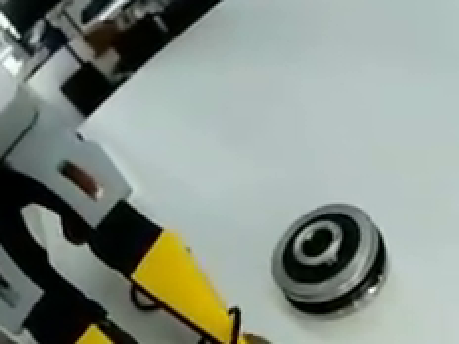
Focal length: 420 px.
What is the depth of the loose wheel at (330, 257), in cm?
15.0
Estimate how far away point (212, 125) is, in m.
0.32
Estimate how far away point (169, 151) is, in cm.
33.3
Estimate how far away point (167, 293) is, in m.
0.13
